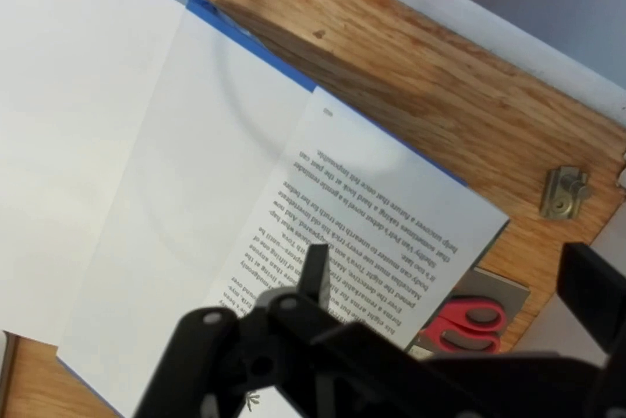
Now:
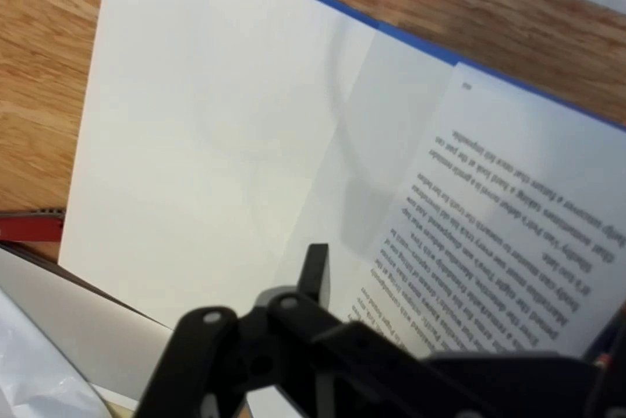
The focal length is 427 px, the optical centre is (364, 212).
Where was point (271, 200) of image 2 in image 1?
[79, 178]
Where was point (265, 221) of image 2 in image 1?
[75, 200]
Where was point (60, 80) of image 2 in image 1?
out of view
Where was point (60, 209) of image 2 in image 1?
out of view
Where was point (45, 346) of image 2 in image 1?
out of view
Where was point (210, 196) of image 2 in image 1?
[3, 172]
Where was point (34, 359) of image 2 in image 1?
out of view
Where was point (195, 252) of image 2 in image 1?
out of view
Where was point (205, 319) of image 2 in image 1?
on the gripper
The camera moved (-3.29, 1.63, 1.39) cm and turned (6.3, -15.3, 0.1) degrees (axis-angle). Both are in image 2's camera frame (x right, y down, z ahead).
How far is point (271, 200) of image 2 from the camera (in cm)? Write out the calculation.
In image 1: (79, 178)
Lens distortion: small
With the camera's turn undone = (79, 178) rotated by (-6.3, 15.3, -0.1) degrees = (222, 227)
Disparity in x = 222 - 271 = -49 px
Pixels from centre = 222 - 364 = -142 px
Depth = (focal length × move right - pixels from centre × move ahead) / disparity = (427 × (-3.29) - (-142) × 1.39) / (-49) = (-1404.83 - (-197.38)) / (-49) = -1207.45 / (-49) = 24.6 cm
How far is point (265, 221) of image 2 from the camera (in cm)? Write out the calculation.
In image 1: (75, 200)
Lens distortion: small
With the camera's turn undone = (75, 200) rotated by (-6.3, 15.3, -0.1) degrees = (218, 246)
Disparity in x = 218 - 265 = -47 px
Pixels from centre = 218 - 364 = -146 px
Depth = (focal length × move right - pixels from centre × move ahead) / disparity = (427 × (-3.29) - (-146) × 1.39) / (-47) = (-1404.83 - (-202.94)) / (-47) = -1201.89 / (-47) = 25.6 cm
